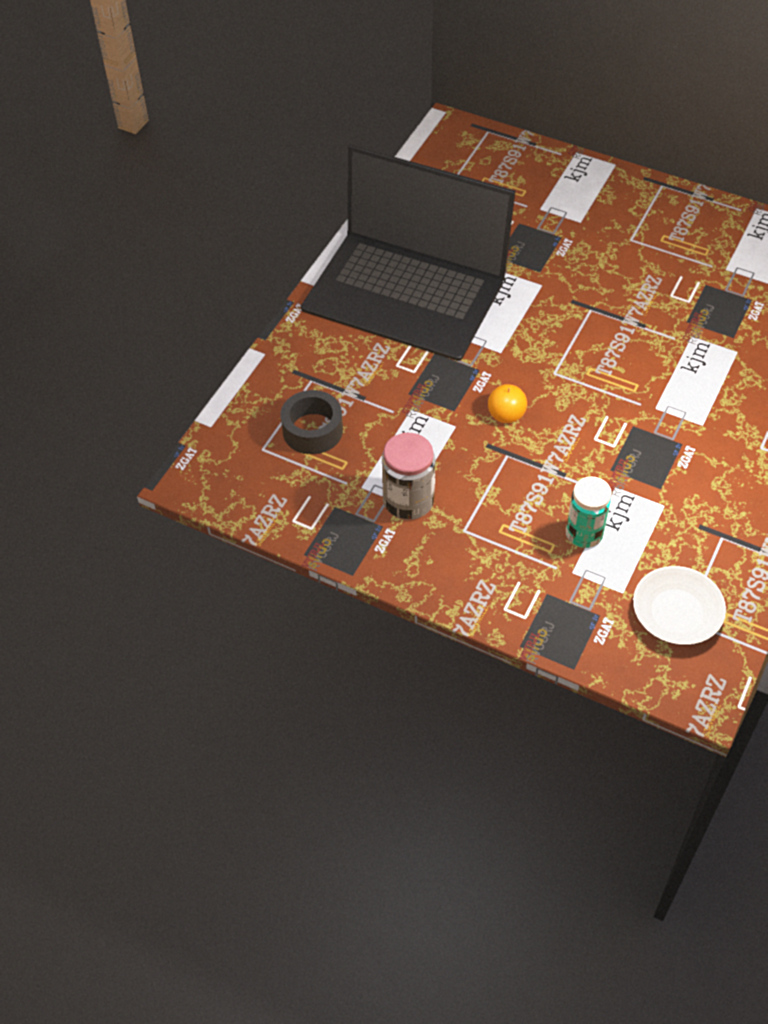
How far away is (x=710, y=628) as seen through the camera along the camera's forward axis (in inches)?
82.16

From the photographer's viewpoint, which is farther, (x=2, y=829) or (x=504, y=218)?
(x=2, y=829)

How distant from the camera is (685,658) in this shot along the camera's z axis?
6.812 ft

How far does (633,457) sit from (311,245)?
5.390 feet

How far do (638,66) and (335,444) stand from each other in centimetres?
97.7

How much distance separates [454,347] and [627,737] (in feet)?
3.079

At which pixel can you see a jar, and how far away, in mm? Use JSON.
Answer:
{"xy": [588, 512], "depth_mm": 2115}

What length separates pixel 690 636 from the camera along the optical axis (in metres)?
2.086

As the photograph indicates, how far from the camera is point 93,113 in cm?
402.6

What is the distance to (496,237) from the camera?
2.480 meters

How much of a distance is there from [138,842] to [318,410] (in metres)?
0.983

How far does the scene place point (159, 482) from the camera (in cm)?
229.1

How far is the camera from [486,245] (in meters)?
2.503

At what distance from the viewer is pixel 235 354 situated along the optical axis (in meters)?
3.447

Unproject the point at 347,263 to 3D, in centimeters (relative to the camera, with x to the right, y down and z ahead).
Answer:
(-7.1, -48.3, 257.7)

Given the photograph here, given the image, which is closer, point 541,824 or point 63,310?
point 541,824

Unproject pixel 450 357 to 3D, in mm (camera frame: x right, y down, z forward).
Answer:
(122, -285, 2441)

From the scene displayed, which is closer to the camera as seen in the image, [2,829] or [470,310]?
[470,310]
